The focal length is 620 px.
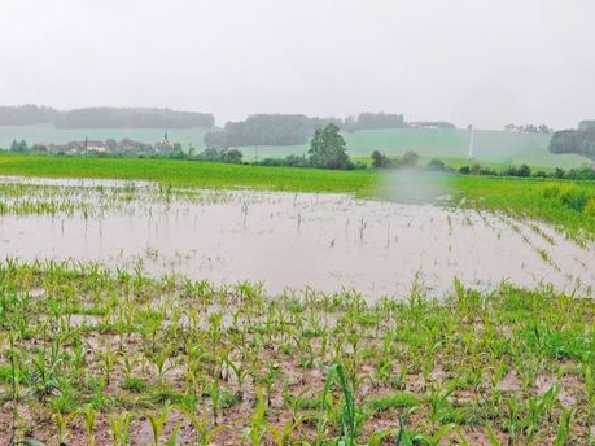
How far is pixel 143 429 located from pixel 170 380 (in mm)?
608

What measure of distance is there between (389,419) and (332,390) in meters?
0.41

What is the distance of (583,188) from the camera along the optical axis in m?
19.1

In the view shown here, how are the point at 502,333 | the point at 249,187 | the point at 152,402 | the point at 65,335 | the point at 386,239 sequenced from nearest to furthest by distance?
1. the point at 152,402
2. the point at 65,335
3. the point at 502,333
4. the point at 386,239
5. the point at 249,187

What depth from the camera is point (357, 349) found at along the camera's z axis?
4.08 metres

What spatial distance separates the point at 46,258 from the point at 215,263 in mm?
1918

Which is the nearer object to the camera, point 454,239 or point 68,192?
point 454,239

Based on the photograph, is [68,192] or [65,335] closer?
[65,335]

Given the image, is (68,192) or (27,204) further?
(68,192)

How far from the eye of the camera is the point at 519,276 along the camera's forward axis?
7.29 metres

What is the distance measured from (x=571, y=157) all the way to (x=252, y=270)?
104 feet

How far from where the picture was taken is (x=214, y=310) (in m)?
4.94

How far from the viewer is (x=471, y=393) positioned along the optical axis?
3.50m

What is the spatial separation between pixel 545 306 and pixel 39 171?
23.4 meters

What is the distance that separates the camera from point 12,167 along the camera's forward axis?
27175 millimetres

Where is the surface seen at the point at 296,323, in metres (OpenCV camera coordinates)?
(-0.01, 0.73, 4.54)

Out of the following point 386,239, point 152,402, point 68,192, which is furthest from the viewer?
point 68,192

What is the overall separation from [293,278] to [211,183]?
16187mm

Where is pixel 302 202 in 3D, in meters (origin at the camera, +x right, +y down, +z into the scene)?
(0.12, -0.52, 16.49)

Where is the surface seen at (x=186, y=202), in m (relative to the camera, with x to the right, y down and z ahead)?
(-2.60, -0.47, 14.39)

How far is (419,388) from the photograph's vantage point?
11.5 feet

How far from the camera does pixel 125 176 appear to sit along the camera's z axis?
77.7 feet

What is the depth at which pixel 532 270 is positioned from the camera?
7.75m
